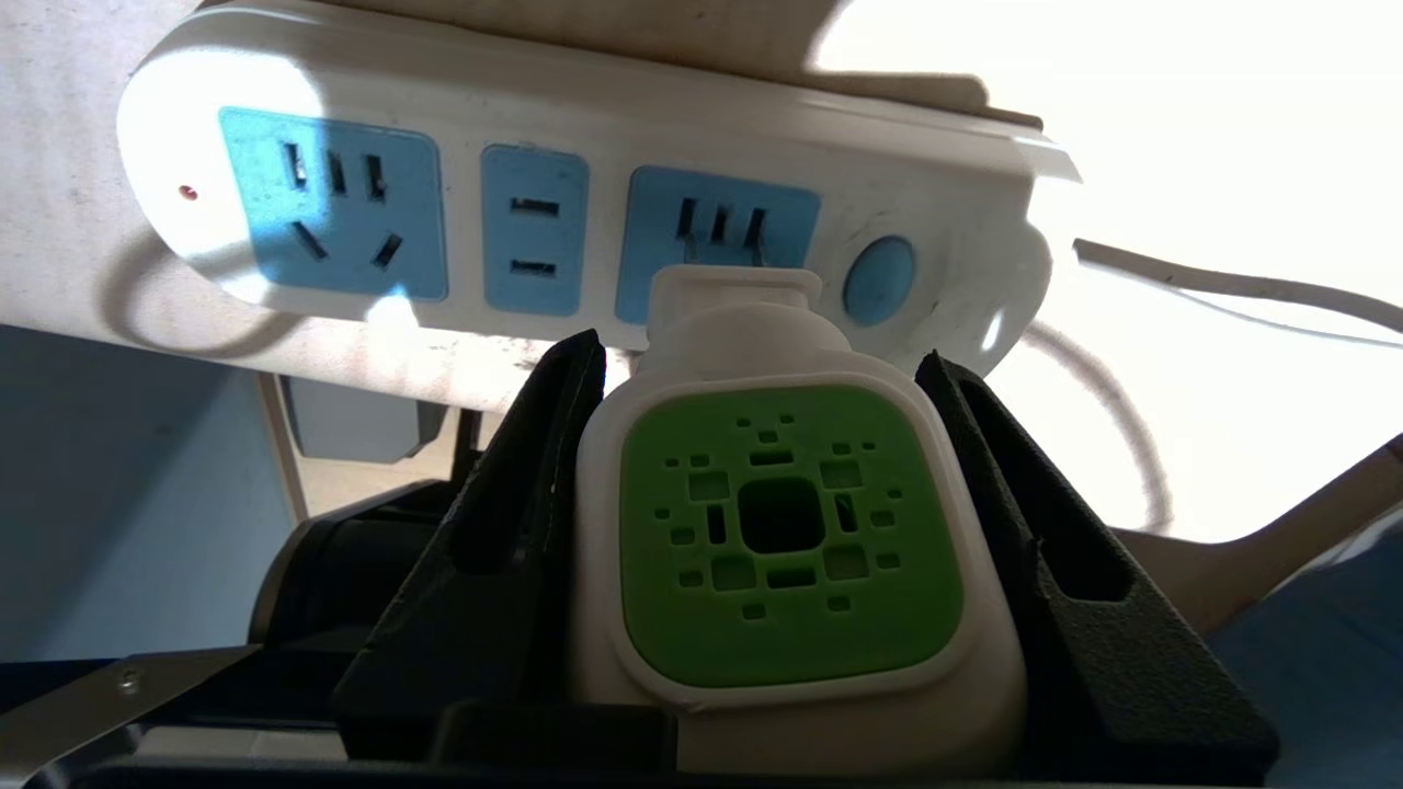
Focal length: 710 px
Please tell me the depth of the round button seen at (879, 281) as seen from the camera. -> 14.2 centimetres
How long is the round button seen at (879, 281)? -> 1.9 centimetres
